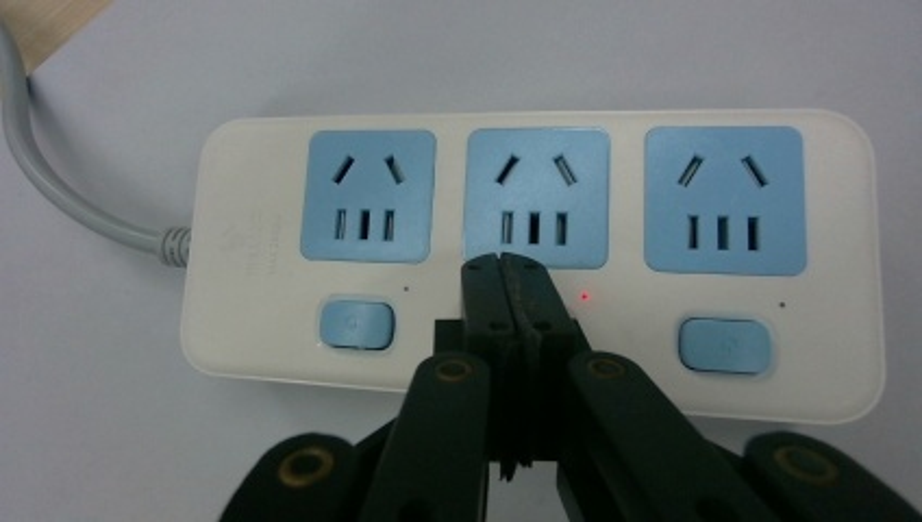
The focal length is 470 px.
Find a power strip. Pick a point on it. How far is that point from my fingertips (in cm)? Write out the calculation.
Where the fingertips would meet: pixel (501, 292), depth ~ 11.4 cm
Power strip: pixel (692, 216), depth ~ 10.7 cm
Forward = object depth - fingertip depth = 10.7 - 11.4 = -0.7 cm
Right of the fingertips ~ 4.3 cm
Down from the fingertips ~ -1.8 cm
Distance = sqrt(forward**2 + right**2 + down**2) = sqrt((-0.7)**2 + 4.3**2 + (-1.8)**2) = 4.7 cm
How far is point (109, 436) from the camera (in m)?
0.15
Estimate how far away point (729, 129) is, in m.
0.11
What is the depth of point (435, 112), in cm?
15.3
